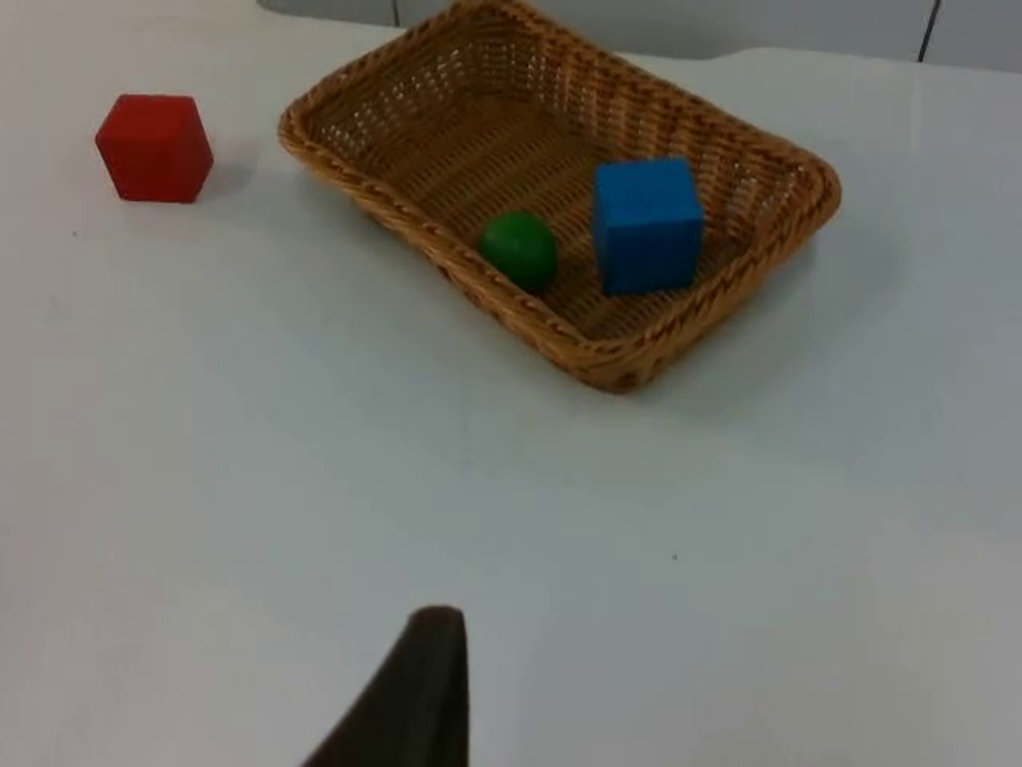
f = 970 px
> Which way along the image's horizontal axis does the red cube at (150, 139) need to go to meet the blue cube at (647, 214)? Reply with left or right.
right
> Quick one: in the image, is the green ball at (516, 243) right of the red cube at (150, 139) or left of it?
right
> Pick the basket at (484, 115) as your reference: is the red cube at (150, 139) to the left or to the right in the frame?
left
> On screen, is the basket at (484, 115) positioned down or up compared with the green ball at (516, 243)?
up
> Is the red cube at (150, 139) wider than 3.4 in across? Reply YES or NO.
NO
